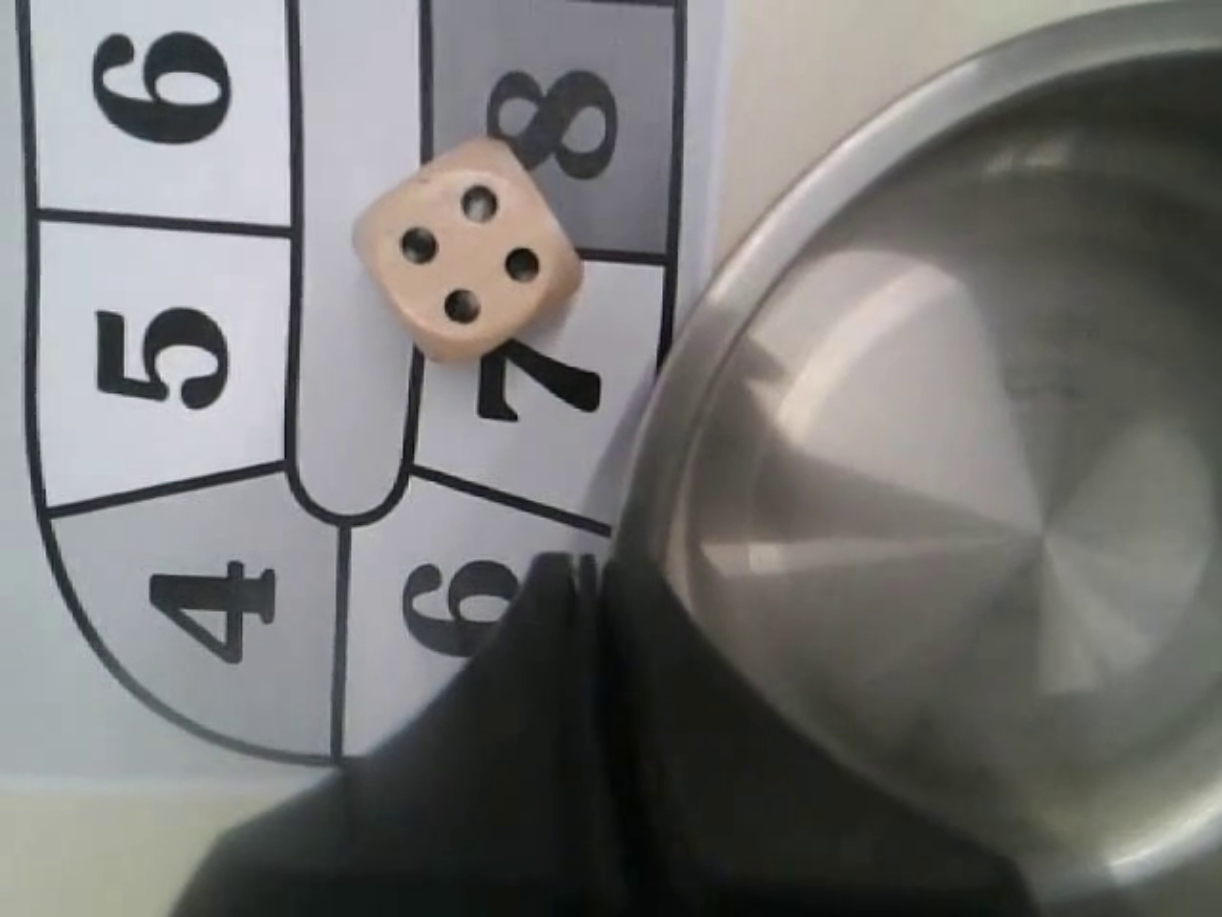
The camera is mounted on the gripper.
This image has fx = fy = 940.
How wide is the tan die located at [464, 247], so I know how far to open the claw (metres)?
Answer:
0.03 m or so.
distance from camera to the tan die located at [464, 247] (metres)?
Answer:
It's roughly 0.14 m from the lens.
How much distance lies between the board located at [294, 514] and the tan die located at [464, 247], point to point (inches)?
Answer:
Close to 3 in.
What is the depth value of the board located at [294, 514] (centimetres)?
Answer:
It's 18 cm away.
